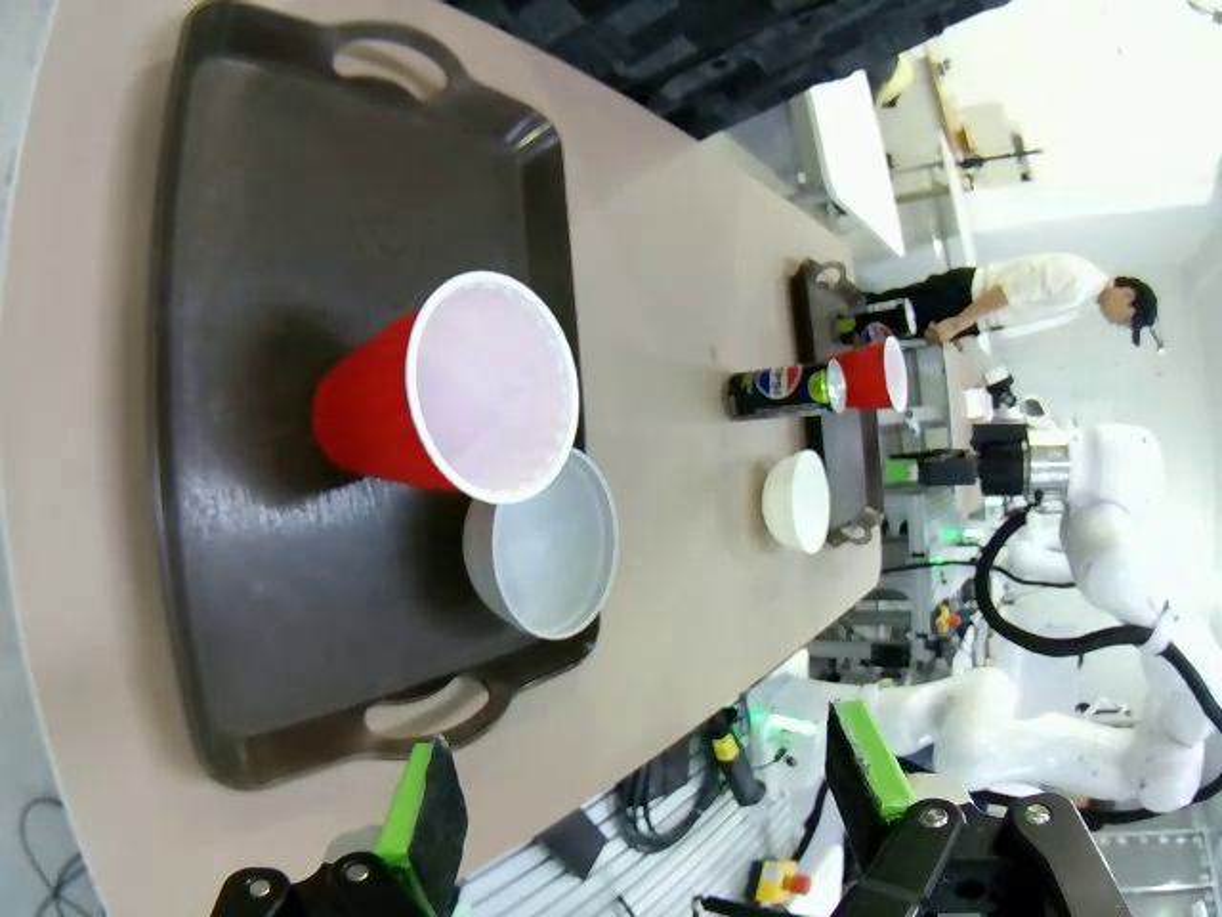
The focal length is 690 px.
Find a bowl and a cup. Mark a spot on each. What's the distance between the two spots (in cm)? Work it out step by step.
Bowl: at (543, 543), depth ≈ 44.6 cm
Cup: at (447, 392), depth ≈ 34.7 cm
Gap across the image ≈ 9.6 cm
Depth gap = 44.6 - 34.7 = 9.9 cm
Total distance = √(gap across the image² + depth gap²) = √(9.6² + 9.9²) = 13.8 cm
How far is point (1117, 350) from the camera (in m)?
3.378
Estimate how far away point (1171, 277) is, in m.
3.036
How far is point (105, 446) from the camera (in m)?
0.254
